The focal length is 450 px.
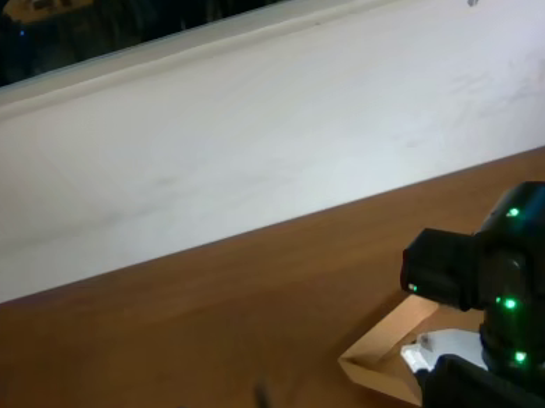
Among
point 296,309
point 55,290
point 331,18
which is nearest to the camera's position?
point 331,18

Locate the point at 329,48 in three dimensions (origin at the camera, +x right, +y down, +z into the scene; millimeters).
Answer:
(84, -235, 709)

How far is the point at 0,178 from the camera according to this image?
681mm

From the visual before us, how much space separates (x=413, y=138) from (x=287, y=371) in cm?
47.2

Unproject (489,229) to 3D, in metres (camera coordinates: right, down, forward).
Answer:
(0.163, 0.020, 0.364)

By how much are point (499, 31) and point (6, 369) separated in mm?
991

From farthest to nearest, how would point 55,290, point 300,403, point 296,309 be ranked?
point 55,290 > point 296,309 > point 300,403

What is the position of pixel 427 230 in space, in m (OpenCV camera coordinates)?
(0.149, 0.026, 0.463)

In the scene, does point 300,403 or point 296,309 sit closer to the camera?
point 300,403

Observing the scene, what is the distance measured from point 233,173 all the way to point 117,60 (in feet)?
0.879

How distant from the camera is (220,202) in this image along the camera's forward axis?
2.726ft

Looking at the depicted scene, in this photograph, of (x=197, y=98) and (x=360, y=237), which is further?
(x=360, y=237)

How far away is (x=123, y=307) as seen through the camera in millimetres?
790

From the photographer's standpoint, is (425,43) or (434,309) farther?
(425,43)

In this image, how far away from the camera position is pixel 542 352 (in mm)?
403

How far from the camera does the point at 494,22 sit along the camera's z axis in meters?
0.761

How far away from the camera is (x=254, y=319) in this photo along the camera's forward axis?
0.737m

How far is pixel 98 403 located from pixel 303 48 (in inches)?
24.57

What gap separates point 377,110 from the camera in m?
0.802

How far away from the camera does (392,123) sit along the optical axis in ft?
2.715

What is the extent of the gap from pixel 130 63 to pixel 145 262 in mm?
393

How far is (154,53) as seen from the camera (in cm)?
65.4

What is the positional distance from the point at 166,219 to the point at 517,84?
2.173ft
